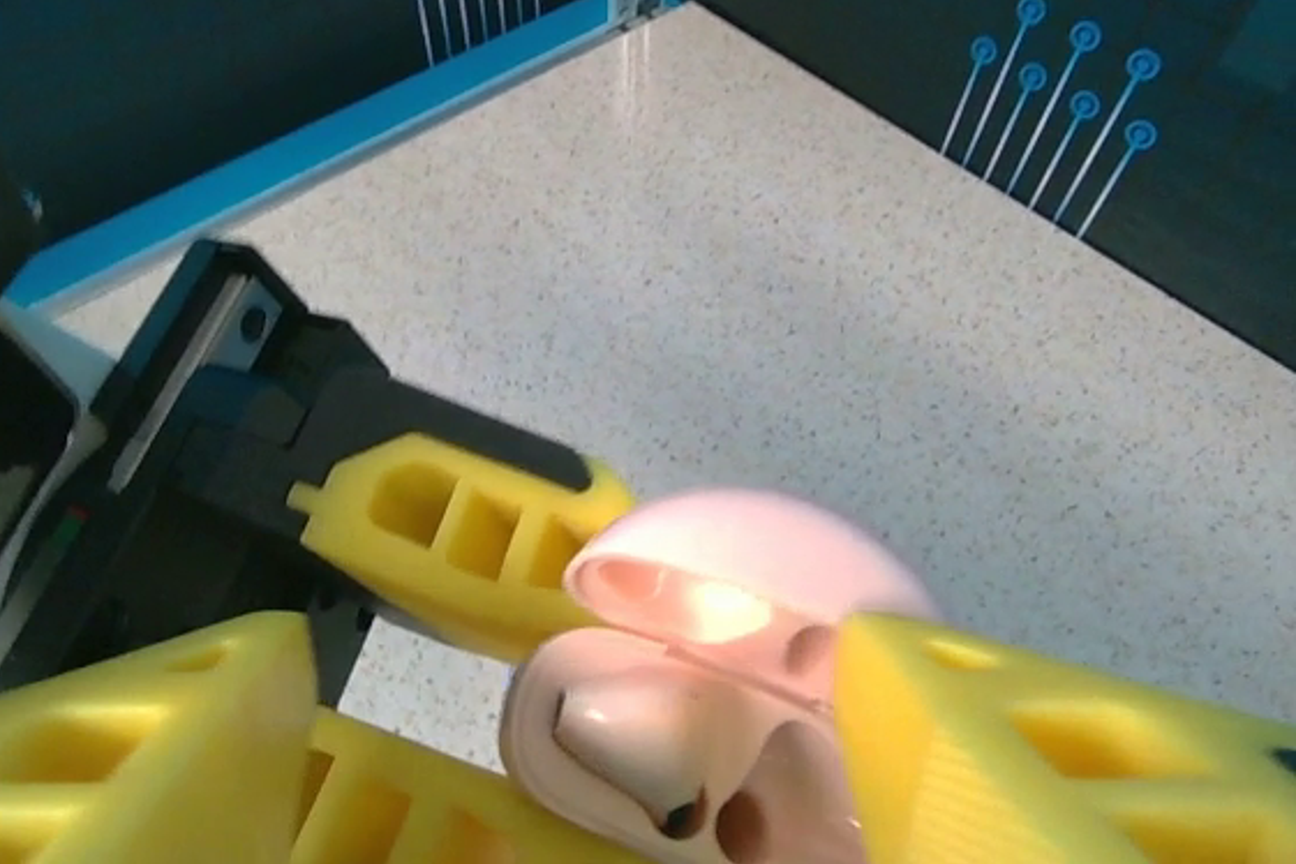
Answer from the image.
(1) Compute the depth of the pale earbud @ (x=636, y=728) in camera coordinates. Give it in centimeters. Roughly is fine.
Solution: 9
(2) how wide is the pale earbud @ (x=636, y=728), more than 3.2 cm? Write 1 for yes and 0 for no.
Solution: 0
